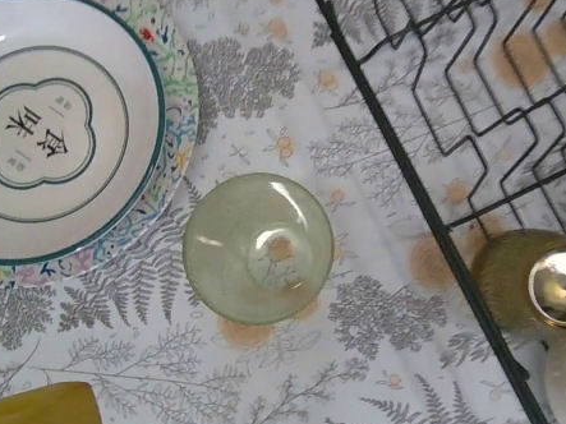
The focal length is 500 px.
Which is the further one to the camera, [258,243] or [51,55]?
[51,55]

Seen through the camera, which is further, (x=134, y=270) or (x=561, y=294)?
(x=134, y=270)

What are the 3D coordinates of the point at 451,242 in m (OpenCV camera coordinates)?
(0.088, 0.016, 0.253)

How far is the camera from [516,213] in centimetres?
35.9

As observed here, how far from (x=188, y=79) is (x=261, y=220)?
0.164 metres

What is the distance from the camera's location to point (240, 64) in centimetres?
39.9

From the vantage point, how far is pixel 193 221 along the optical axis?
0.873ft

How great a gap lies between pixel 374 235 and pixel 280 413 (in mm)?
146

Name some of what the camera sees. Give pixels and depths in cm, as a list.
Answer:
- pale-green cup (258, 247): 26.0 cm

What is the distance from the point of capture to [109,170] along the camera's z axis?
0.371 metres

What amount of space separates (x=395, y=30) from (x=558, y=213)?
0.629 ft

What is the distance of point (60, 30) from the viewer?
0.387m

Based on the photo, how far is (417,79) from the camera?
1.247 ft

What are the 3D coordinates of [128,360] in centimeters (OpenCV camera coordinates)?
(-11.2, 10.9, 37.3)

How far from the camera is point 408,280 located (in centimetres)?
36.1

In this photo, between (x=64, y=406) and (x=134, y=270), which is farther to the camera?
(x=134, y=270)

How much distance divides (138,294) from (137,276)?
0.013m

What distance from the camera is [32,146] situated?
382mm
